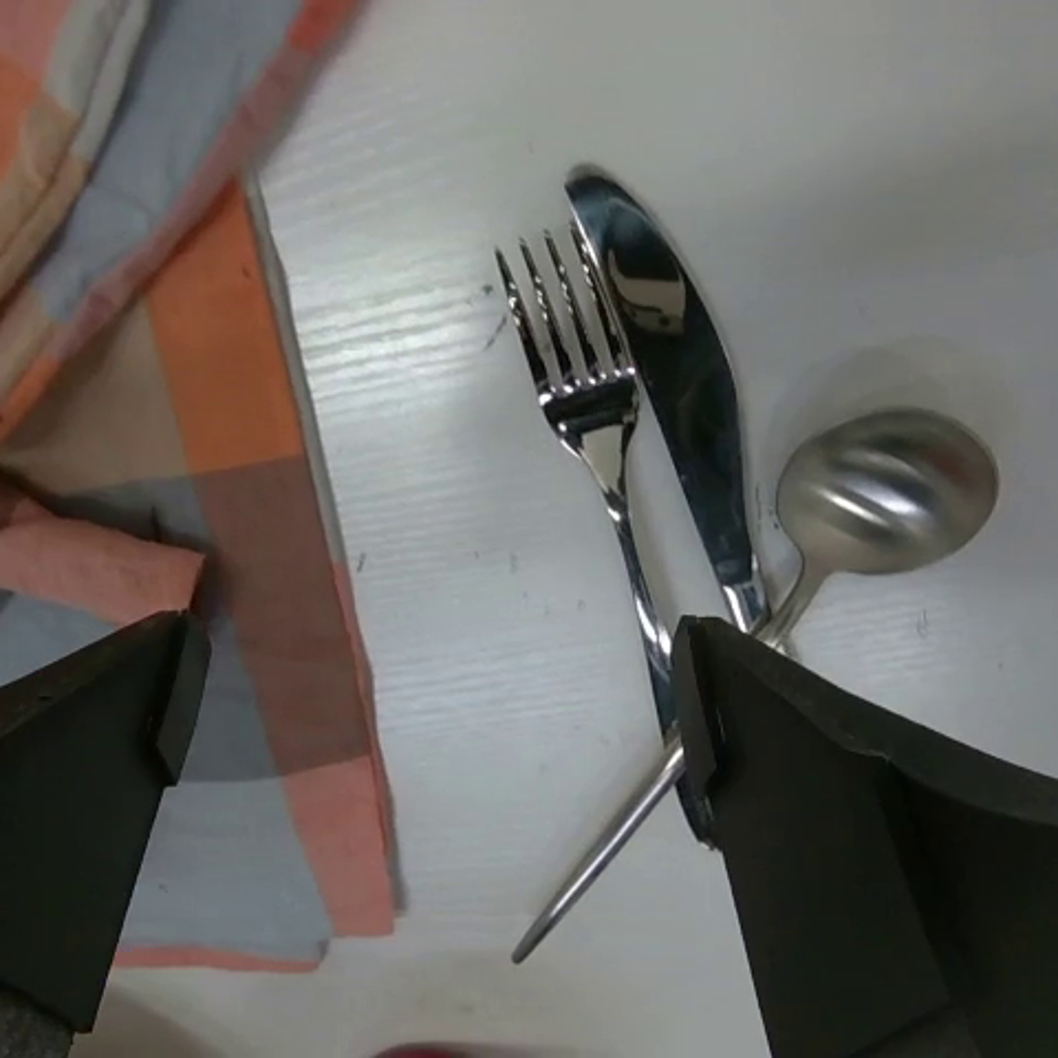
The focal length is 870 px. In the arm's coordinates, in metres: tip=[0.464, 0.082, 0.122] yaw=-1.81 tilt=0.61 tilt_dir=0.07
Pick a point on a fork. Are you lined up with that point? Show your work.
Fork: at (589, 406)
Going straight down, the gripper lands at: (527, 486)
Gap right in the image ≈ 0.016 m
Gap up in the image ≈ 0.023 m
Image right, in the arm's axes = (cos(yaw), sin(yaw)) = (cos(-1.81), sin(-1.81)) = (-0.237, -0.972)
Image up, in the arm's axes = (-sin(yaw), cos(yaw)) = (0.972, -0.237)
Move = gap right * image right + gap up * image up = 0.016 * (-0.237, -0.972) + 0.023 * (0.972, -0.237) = (0.019, -0.021) m
Goal = tip + move = (0.464, 0.082) + (0.019, -0.021) = (0.483, 0.061) m
Distance to move = sqrt(0.019^2 + (-0.021)^2) = 0.028 m
Lined up (within 0.02 m)? 0.028 >= 0.02, so no
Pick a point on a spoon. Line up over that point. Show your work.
Spoon: at (887, 490)
Going straight down, the gripper lands at: (527, 486)
Gap right in the image ≈ 0.090 m
Gap up in the image ≈ 0.008 m
Image right, in the arm's axes = (cos(yaw), sin(yaw)) = (cos(-1.81), sin(-1.81)) = (-0.237, -0.972)
Image up, in the arm's axes = (-sin(yaw), cos(yaw)) = (0.972, -0.237)
Move = gap right * image right + gap up * image up = 0.090 * (-0.237, -0.972) + 0.008 * (0.972, -0.237) = (-0.014, -0.089) m
Goal = tip + move = (0.464, 0.082) + (-0.014, -0.089) = (0.450, -0.007) m
Distance to move = sqrt((-0.014)^2 + (-0.089)^2) = 0.090 m
Lined up before the move (within 0.02 m)? 0.090 >= 0.02, so no
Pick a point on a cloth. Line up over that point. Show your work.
Cloth: at (84, 486)
Going straight down, the gripper lands at: (527, 486)
Gap right in the image ≈ -0.134 m
Gap up in the image ≈ -0.004 m
Image right, in the arm's axes = (cos(yaw), sin(yaw)) = (cos(-1.81), sin(-1.81)) = (-0.237, -0.972)
Image up, in the arm's axes = (-sin(yaw), cos(yaw)) = (0.972, -0.237)
Move = gap right * image right + gap up * image up = -0.134 * (-0.237, -0.972) + (-0.004) * (0.972, -0.237) = (0.028, 0.131) m
Goal = tip + move = (0.464, 0.082) + (0.028, 0.131) = (0.492, 0.213) m
Distance to move = sqrt(0.028^2 + 0.131^2) = 0.134 m
Lined up before the move (within 0.02 m)? 0.134 >= 0.02, so no
